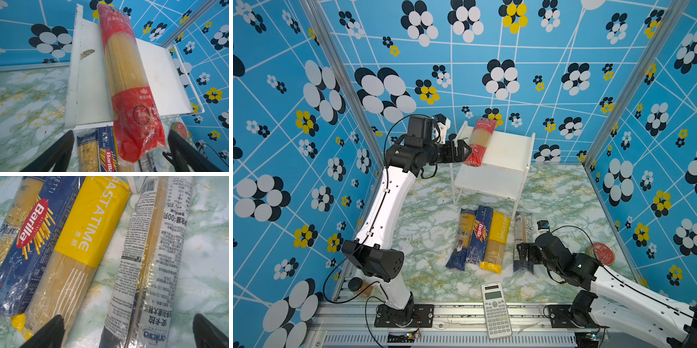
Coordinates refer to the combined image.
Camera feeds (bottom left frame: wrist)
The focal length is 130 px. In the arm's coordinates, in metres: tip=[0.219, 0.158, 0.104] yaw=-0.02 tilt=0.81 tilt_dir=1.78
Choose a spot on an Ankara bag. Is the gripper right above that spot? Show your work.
Ankara bag: at (153, 253)
Where the gripper would land: (138, 310)
Gap right in the picture ≈ 0.021 m
Gap up in the picture ≈ 0.059 m
Picture right, in the arm's axes = (cos(yaw), sin(yaw)) = (cos(-0.02), sin(-0.02)) = (1.000, -0.020)
Picture up, in the arm's axes = (-sin(yaw), cos(yaw)) = (0.020, 1.000)
Move = gap right × picture right + gap up × picture up = 0.021 × (1.000, -0.020) + 0.059 × (0.020, 1.000) = (0.022, 0.059) m
Goal = tip + move = (0.219, 0.158) + (0.022, 0.059) = (0.241, 0.217) m
Length of the move = √(0.022² + 0.059²) = 0.063 m
Lined up (within 0.02 m)? 0.063 ≥ 0.02, so no
